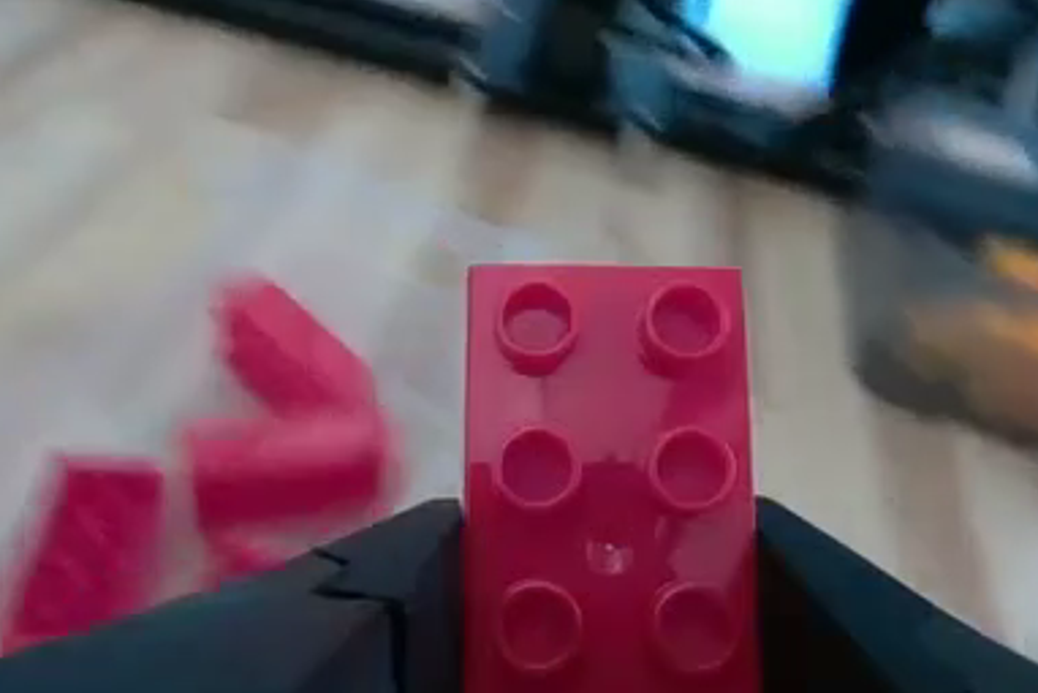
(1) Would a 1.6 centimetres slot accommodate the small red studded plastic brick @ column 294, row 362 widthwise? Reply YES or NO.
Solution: NO
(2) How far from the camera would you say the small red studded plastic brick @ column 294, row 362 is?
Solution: 29.8 centimetres
